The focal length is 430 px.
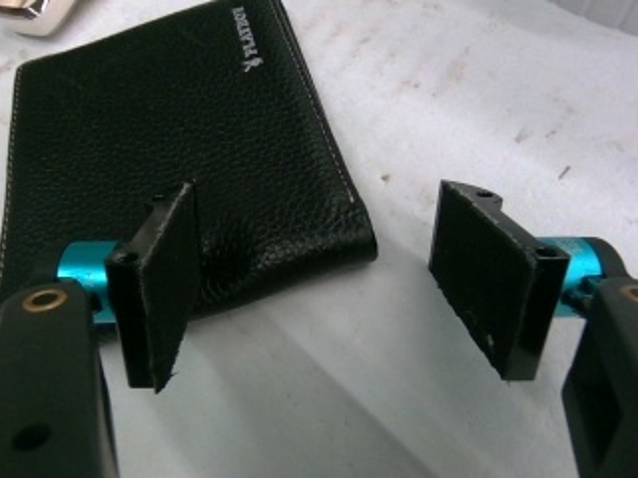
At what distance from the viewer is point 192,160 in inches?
4.59

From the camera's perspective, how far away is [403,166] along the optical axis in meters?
0.123

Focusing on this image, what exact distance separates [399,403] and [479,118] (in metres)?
0.081

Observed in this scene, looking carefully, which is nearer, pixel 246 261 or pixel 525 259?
pixel 525 259

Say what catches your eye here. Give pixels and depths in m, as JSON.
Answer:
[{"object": "black wallet", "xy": [180, 140], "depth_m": 0.123}]

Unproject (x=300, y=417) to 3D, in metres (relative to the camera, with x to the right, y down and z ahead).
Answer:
(-0.004, 0.040, 0.097)

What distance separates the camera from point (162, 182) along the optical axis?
0.115 m

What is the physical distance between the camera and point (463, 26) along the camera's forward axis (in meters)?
0.144

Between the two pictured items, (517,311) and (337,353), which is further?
(337,353)

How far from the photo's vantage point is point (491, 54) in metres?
0.137

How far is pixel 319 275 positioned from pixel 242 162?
3.6cm

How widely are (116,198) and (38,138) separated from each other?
0.053 meters

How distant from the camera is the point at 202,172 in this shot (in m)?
0.113

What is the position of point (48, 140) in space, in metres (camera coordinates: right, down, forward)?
(-0.091, -0.033, 0.138)

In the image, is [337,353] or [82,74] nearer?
[337,353]

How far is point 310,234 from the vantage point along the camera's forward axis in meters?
0.106

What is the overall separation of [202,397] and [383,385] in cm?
4.3

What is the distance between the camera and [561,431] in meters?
0.089
